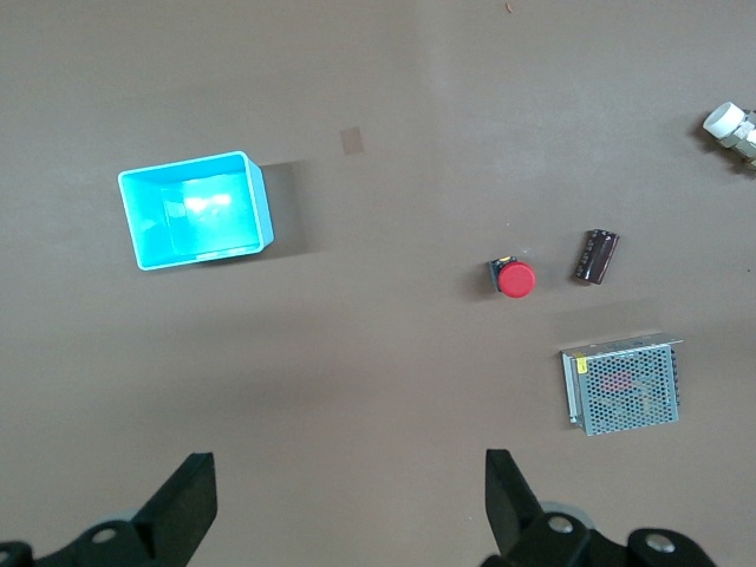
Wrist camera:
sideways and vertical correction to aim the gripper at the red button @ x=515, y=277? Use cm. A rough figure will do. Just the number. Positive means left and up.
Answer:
-15, +5
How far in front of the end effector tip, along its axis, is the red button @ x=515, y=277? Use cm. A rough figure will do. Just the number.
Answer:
32
